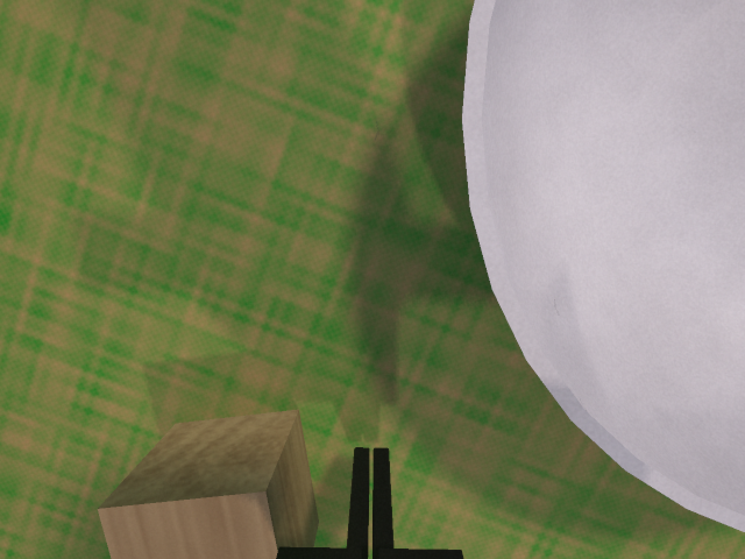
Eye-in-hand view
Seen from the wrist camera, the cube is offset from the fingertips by 0.033 metres to the left.
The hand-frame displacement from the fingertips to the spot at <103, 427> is 0.079 metres to the left, 0.003 metres up and 0.016 metres forward.
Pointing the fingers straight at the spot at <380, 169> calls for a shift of 0.002 metres to the right and 0.076 metres up.
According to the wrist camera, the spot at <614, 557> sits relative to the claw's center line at 0.037 metres down.
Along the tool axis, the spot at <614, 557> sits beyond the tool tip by 0.011 metres.
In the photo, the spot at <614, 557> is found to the right of the gripper.
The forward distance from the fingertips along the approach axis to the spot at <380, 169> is 0.016 metres.
